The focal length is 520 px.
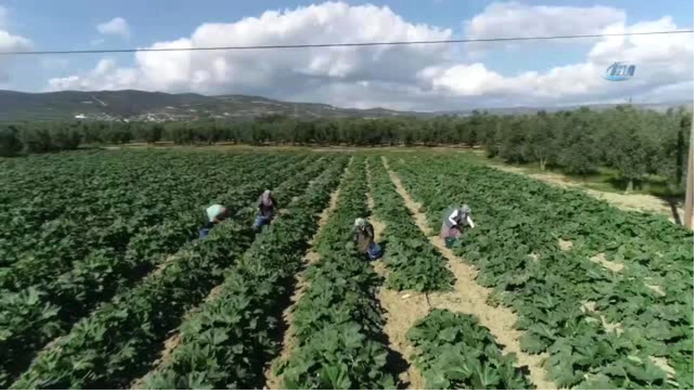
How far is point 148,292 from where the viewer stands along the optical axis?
10.5 meters

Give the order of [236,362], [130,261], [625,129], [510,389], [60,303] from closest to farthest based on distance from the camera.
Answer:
1. [510,389]
2. [236,362]
3. [60,303]
4. [130,261]
5. [625,129]

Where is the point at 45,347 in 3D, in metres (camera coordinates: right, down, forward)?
(-5.28, 2.68, 9.12)

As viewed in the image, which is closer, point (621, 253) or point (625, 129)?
point (621, 253)

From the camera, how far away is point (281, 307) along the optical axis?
1146 centimetres

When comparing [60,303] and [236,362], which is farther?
[60,303]

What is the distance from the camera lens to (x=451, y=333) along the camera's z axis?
8.35 meters

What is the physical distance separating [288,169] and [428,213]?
938 inches

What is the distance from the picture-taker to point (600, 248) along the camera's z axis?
1606cm

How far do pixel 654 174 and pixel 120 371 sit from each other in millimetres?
35887

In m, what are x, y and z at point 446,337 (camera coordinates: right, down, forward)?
(1.58, 2.28, 8.30)

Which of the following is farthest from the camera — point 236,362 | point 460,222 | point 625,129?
point 625,129

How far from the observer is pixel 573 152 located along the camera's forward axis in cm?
4241

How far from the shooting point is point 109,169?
42.6m

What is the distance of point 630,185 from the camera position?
34938 millimetres

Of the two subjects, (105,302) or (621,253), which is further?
(621,253)

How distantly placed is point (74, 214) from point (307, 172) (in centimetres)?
2330

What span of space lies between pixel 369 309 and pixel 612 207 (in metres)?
17.4

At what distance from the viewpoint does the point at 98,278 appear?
467 inches

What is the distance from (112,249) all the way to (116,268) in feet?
5.09

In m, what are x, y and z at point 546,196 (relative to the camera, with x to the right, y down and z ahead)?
(10.20, 0.09, 26.56)

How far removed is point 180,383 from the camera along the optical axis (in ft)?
21.9

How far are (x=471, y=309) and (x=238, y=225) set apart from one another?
949 cm
